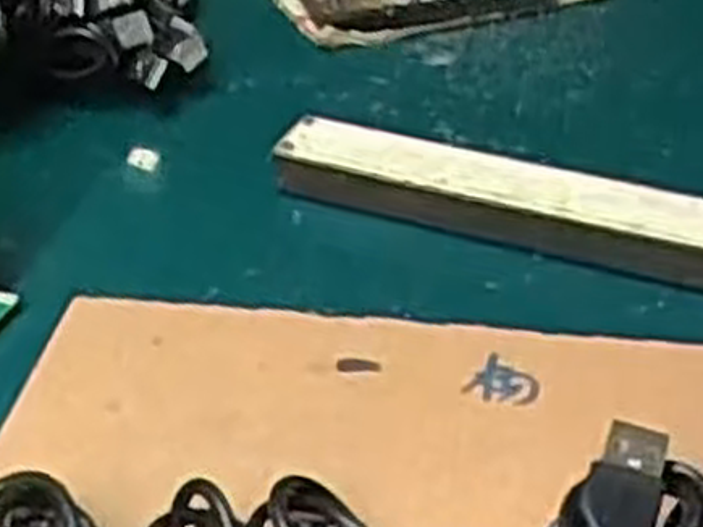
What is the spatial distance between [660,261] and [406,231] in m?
0.087

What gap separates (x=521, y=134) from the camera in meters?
0.486

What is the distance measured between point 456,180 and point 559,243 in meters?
0.040

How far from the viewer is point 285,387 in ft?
1.023

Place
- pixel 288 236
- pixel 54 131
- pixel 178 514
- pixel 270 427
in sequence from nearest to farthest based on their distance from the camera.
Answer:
pixel 178 514 → pixel 270 427 → pixel 288 236 → pixel 54 131

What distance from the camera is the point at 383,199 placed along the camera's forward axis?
1.422 ft

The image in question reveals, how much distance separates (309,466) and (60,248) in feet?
0.599

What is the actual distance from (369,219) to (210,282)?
61 millimetres

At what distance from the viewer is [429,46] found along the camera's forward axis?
1.790 ft

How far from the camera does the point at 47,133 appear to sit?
0.478 m

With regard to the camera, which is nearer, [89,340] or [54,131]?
[89,340]

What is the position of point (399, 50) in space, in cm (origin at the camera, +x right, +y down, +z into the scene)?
(2.1, -9.2, 54.2)

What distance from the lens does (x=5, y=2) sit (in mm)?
476

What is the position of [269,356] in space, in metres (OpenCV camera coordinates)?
(-0.020, 0.023, 0.322)

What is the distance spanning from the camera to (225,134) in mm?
492

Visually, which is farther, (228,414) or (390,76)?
(390,76)

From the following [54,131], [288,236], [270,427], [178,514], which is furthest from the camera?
[54,131]

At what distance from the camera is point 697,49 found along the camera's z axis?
54.7cm

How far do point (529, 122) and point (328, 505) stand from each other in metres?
0.261

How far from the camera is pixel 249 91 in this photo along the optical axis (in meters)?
0.511

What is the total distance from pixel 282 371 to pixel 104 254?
14.5 centimetres

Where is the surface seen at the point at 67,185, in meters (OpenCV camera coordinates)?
(-0.103, -0.029, 0.466)

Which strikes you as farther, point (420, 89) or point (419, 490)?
point (420, 89)
